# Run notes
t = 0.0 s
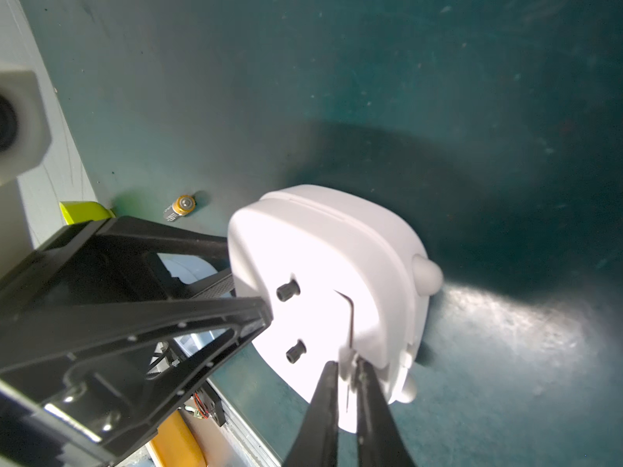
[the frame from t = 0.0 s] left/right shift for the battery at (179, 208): Left 144 mm.
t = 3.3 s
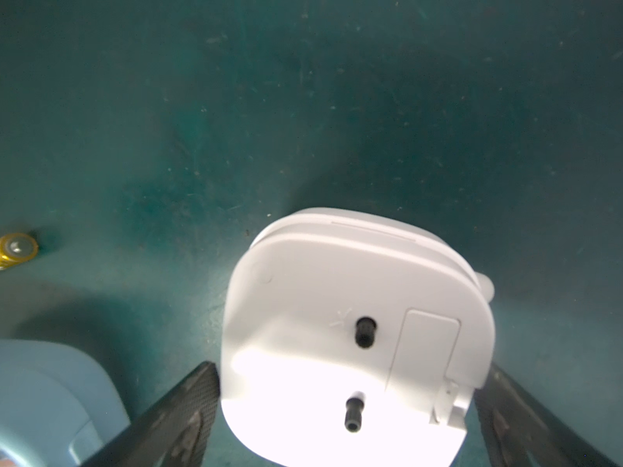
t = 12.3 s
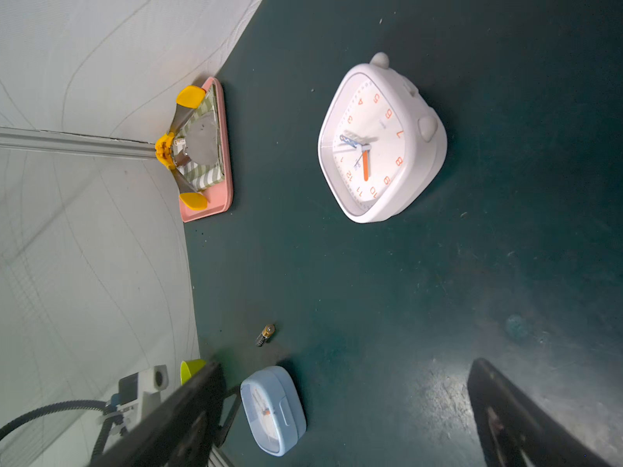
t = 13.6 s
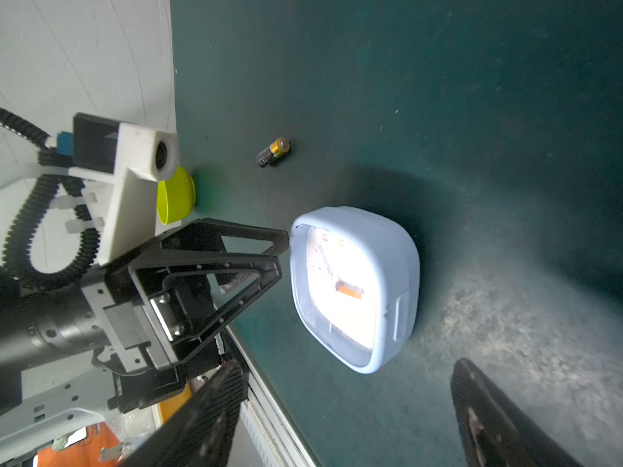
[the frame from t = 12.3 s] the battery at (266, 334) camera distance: 382 mm.
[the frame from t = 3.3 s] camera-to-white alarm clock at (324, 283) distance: 82 mm.
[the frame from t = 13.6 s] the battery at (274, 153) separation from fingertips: 213 mm.
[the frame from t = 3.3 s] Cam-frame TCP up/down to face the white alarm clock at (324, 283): Up.
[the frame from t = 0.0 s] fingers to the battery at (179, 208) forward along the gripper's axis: 151 mm.
